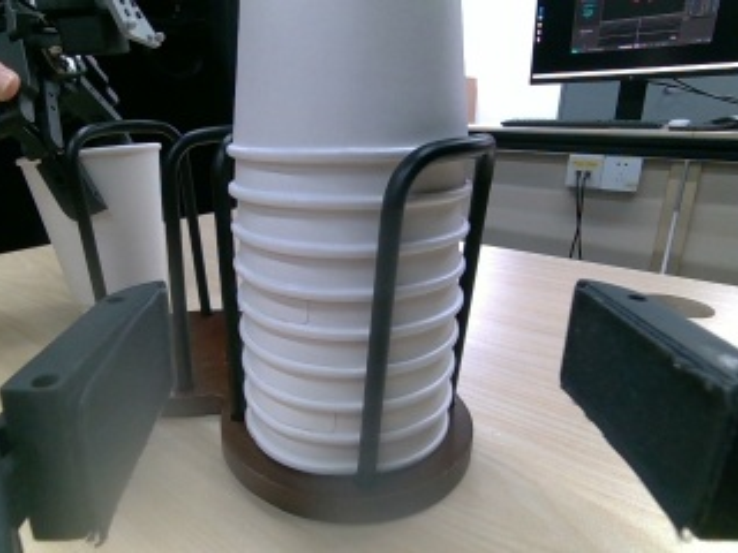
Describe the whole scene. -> A stack of upside-down white cups stands in a rack with black bars and a dark brown base on a light wooden table, between two dark gripper fingers. To the left, another robotic gripper is at a separate white cup. A screen and a wall socket with plugs are visible in the background on the right.
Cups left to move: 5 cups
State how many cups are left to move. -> 5 cups
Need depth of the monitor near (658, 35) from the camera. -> The depth is 60.4 inches.
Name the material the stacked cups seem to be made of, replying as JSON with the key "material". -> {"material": "paper"}
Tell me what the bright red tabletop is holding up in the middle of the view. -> The tabletop is a light wood colour, not bright red, and it holds a rack with a stack of white cups.
